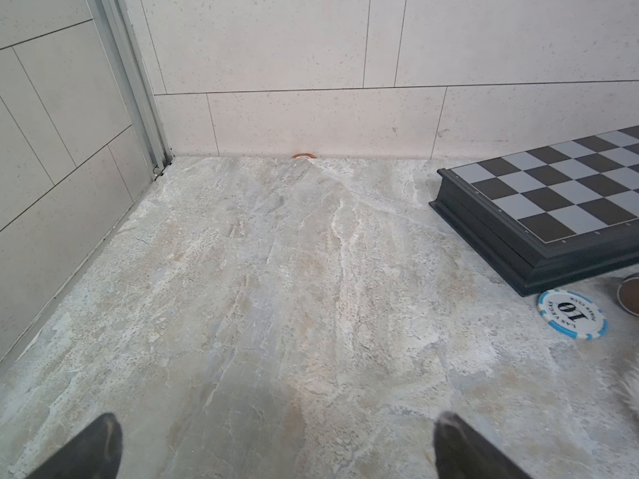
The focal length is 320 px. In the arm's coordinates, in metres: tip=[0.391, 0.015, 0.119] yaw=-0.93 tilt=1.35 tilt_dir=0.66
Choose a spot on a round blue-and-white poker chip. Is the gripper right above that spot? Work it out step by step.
Round blue-and-white poker chip: at (573, 314)
Spot straight below the gripper: below the picture
Offset right in the picture ≈ 0.210 m
Offset up in the picture ≈ 0.108 m
Picture right, in the arm's axes = (cos(yaw), sin(yaw)) = (cos(-0.93), sin(-0.93)) = (0.598, -0.802)
Picture up, in the arm's axes = (-sin(yaw), cos(yaw)) = (0.802, 0.598)
Move = offset right × picture right + offset up × picture up = 0.210 × (0.598, -0.802) + 0.108 × (0.802, 0.598) = (0.212, -0.104) m
Goal = tip + move = (0.391, 0.015) + (0.212, -0.104) = (0.603, -0.089) m
Distance to move = √(0.212² + (-0.104)²) = 0.236 m
Lined up (within 0.02 m)? 0.236 ≥ 0.02, so no
